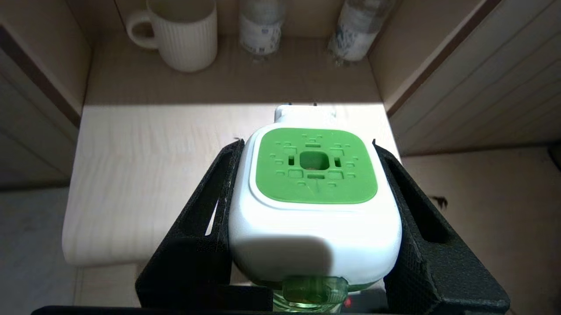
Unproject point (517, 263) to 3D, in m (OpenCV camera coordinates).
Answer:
(1.067, 0.463, 1.269)

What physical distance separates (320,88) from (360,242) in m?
0.440

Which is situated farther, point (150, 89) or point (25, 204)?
point (25, 204)

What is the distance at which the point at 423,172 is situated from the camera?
51.79 inches

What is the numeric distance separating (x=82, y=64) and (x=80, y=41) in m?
0.033

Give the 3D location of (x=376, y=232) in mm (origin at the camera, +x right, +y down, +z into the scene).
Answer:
(24, 18, 73)

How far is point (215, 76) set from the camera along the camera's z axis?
0.459 metres

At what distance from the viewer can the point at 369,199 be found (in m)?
0.076

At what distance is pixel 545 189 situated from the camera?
4.581 feet

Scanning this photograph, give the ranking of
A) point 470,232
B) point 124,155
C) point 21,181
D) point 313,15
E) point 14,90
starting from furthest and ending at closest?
1. point 470,232
2. point 21,181
3. point 14,90
4. point 313,15
5. point 124,155

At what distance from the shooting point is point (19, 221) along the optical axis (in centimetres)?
107.4

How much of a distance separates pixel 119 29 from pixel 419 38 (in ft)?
1.518

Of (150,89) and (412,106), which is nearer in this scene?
(150,89)

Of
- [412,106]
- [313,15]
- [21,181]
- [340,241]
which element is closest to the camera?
[340,241]

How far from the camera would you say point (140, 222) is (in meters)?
0.354

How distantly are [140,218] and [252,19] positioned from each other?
1.025ft

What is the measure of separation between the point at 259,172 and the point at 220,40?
470 mm

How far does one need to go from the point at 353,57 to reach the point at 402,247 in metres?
0.463

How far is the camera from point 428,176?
1.313 m

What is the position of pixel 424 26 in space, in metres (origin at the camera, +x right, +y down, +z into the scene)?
(0.196, -0.185, 0.387)

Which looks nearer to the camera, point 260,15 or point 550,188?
point 260,15

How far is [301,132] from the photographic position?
0.094 m

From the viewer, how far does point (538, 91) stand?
916 mm
